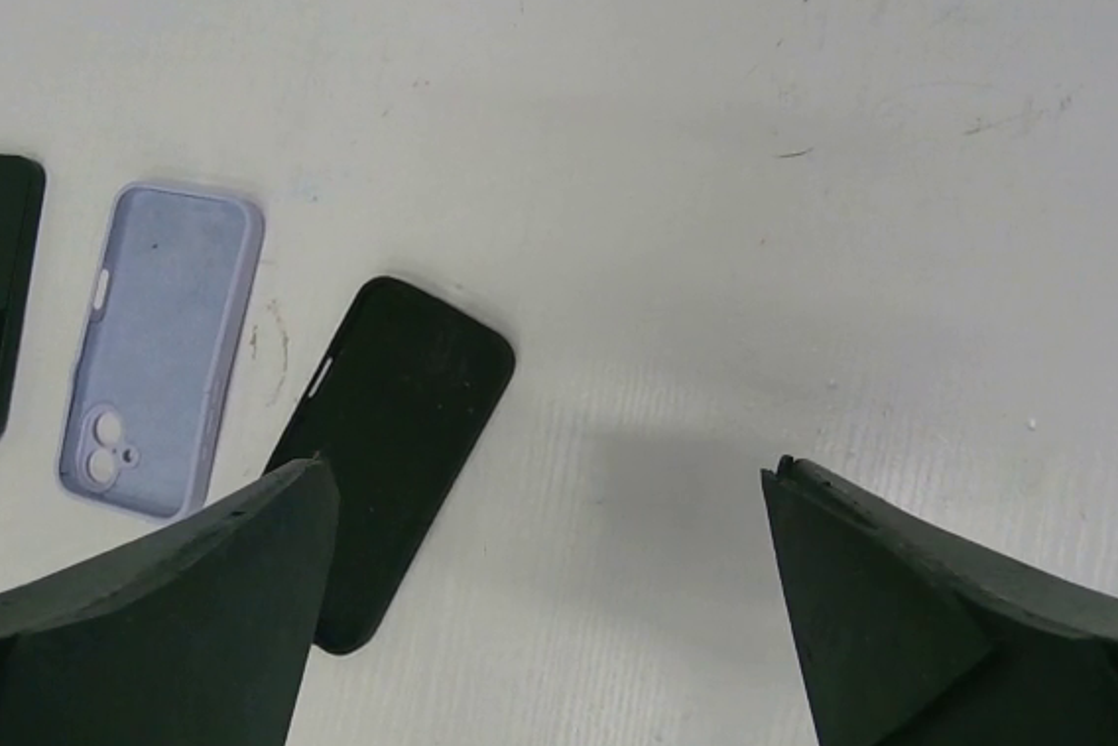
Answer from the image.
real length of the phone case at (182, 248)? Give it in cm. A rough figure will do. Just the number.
15
